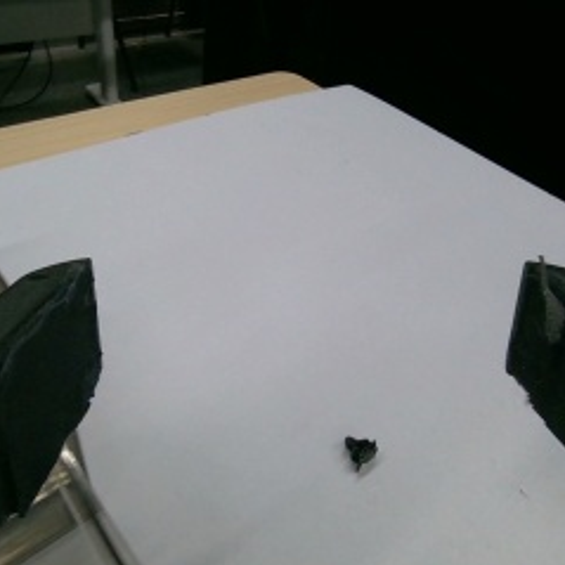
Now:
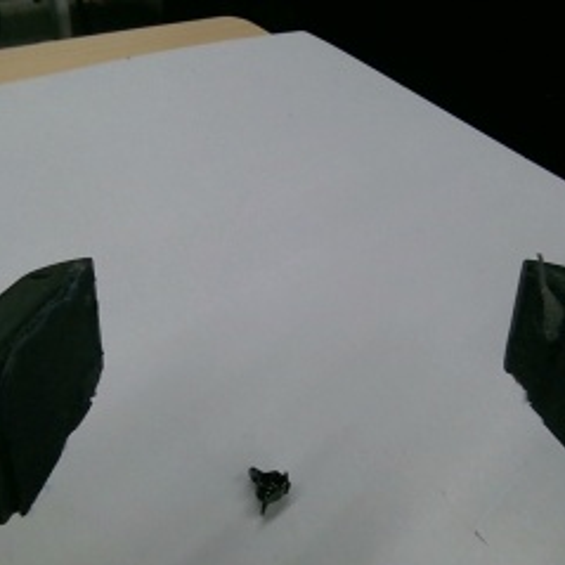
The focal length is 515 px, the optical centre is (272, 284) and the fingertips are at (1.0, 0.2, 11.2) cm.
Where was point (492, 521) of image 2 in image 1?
[534, 482]
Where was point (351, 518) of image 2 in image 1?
[424, 476]
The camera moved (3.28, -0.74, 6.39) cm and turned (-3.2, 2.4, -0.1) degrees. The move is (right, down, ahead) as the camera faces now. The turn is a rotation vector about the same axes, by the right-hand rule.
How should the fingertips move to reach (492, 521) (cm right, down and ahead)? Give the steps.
Same point in image 1: (534, 482)
Lens distortion: small
Corrected for the turn = (534, 482) rotated by (3.2, -2.4, 0.1) degrees = (502, 447)
Shift in y = 447 - 521 = -74 px
Pixels from centre = 447 - 284 = 163 px
Depth = (focal length × move down - pixels from centre × move ahead) / shift = (515 × (-0.74) - 163 × 6.39) / (-74) = (-381.1 - 1041.57) / (-74) = -1422.67 / (-74) = 19.2 cm
Right of the camera = (x - centre x) × depth / focal length = (492 - 272) × 19.2 / 515 = 8.2 cm
Down from the camera = (y - centre y) × depth / focal length = (521 - 284) × 19.2 / 515 = 8.8 cm
From the fingertips = (right, down, depth) - fingertips = (8.2, 8.8, 19.2) - (1.0, 0.2, 11.2) = (7.2, 8.6, 8.0) cm
Between the fingers? no
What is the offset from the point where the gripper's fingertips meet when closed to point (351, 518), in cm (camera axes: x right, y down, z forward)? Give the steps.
Same point in image 1: (424, 476)
Lens distortion: small
Corrected for the turn = (424, 476) rotated by (3.2, -2.4, 0.1) degrees = (398, 442)
Shift in y = 442 - 518 = -76 px
Pixels from centre = 442 - 284 = 158 px
Depth = (focal length × move down - pixels from centre × move ahead) / shift = (515 × (-0.74) - 158 × 6.39) / (-76) = (-381.1 - 1009.62) / (-76) = -1390.72 / (-76) = 18.3 cm
Right of the camera = (x - centre x) × depth / focal length = (351 - 272) × 18.3 / 515 = 2.8 cm
Down from the camera = (y - centre y) × depth / focal length = (518 - 284) × 18.3 / 515 = 8.3 cm
From the fingertips = (right, down, depth) - fingertips = (2.8, 8.3, 18.3) - (1.0, 0.2, 11.2) = (1.8, 8.1, 7.1) cm
Between the fingers? no
